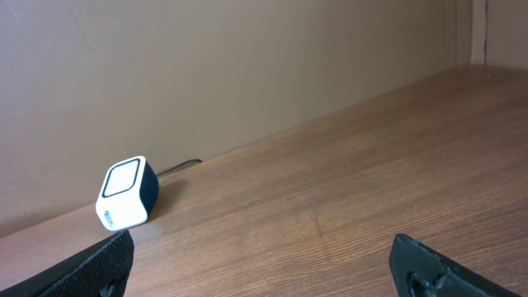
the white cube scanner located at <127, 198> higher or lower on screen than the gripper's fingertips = higher
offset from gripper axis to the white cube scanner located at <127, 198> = left: 23.8 centimetres, down: 20.4 centimetres
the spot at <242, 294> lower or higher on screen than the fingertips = lower
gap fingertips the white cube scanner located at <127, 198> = 44.4 centimetres
